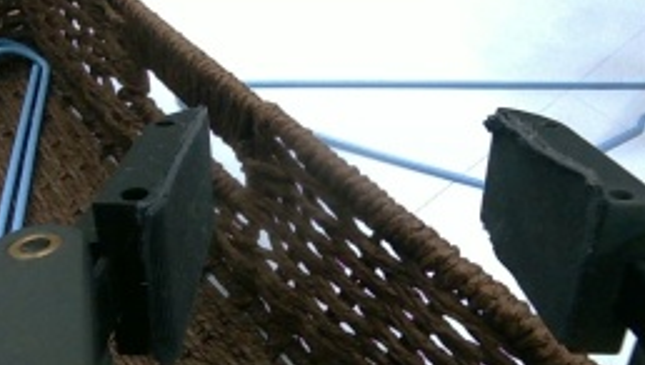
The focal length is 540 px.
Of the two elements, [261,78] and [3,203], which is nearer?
[3,203]

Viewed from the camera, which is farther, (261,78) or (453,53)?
(453,53)

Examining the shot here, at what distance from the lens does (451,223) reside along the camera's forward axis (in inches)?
12.15

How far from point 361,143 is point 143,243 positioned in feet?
0.891

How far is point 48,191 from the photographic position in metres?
0.284

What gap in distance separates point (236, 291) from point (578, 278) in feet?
0.624

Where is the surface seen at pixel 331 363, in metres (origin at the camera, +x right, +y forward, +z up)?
(0.003, 0.215, -0.072)

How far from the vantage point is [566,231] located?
0.088 meters

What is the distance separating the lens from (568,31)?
0.469 meters

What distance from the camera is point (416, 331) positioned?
0.541 ft

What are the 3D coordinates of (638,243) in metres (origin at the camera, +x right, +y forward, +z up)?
(0.047, 0.081, -0.009)

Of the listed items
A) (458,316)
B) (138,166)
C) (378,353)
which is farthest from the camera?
(378,353)

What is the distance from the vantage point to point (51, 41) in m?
0.310

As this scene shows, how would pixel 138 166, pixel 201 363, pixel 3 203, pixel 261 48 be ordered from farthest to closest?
pixel 261 48
pixel 3 203
pixel 201 363
pixel 138 166

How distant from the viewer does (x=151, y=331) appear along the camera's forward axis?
0.084 meters

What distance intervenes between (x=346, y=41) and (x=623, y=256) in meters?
0.358

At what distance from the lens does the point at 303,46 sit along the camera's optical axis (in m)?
0.406

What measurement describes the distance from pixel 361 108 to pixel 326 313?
197 mm

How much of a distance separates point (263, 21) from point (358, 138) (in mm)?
140

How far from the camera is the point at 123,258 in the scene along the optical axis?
0.262 feet

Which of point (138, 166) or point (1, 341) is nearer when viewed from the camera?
point (1, 341)

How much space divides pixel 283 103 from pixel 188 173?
0.269 m

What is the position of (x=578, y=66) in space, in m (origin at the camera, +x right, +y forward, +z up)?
(0.203, 0.434, 0.092)
